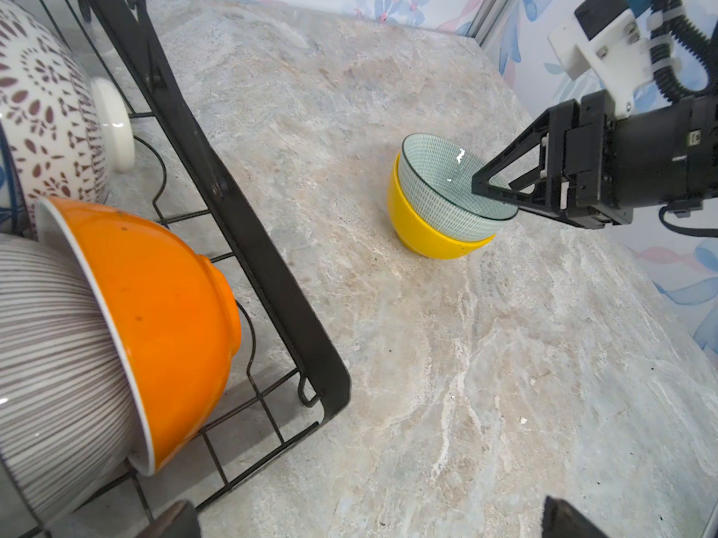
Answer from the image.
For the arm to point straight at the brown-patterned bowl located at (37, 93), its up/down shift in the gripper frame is 9.6 cm up.
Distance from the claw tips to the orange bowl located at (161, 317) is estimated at 9.4 cm.
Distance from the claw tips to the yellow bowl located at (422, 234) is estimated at 23.6 cm.
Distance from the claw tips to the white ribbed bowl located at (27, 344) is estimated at 11.1 cm.
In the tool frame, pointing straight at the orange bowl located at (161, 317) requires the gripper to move up.
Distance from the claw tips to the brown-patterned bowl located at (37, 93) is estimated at 20.3 cm.
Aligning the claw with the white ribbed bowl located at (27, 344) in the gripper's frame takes 10.3 cm left and 3.1 cm up.
